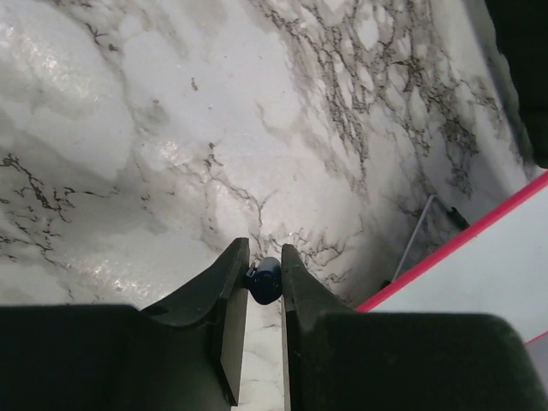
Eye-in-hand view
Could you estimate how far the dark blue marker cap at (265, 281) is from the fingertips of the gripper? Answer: Roughly 2.9 cm
